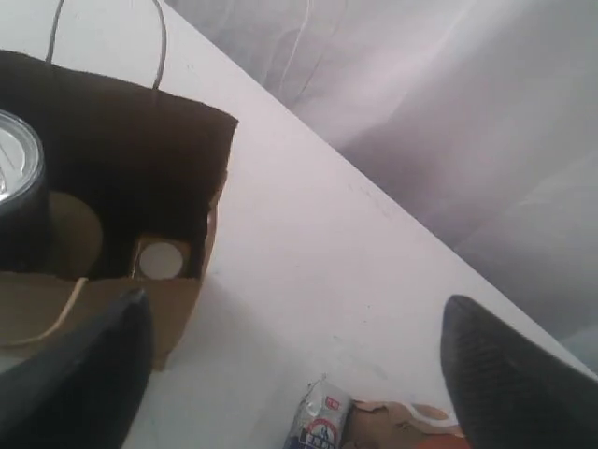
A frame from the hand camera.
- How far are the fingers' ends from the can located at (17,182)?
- Approx. 9.2 inches.
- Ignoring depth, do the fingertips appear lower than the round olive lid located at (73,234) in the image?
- Yes.
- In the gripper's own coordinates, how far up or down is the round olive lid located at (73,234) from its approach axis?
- 3.2 inches down.
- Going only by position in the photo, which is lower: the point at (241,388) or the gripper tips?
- The point at (241,388).
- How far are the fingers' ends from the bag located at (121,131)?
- Approx. 12.2 inches.
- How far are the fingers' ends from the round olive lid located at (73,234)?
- Approx. 12.3 inches.
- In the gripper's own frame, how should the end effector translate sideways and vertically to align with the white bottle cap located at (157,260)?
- 5.9 inches left and 6.5 inches down.
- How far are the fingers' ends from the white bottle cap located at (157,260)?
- Approx. 16.6 inches.
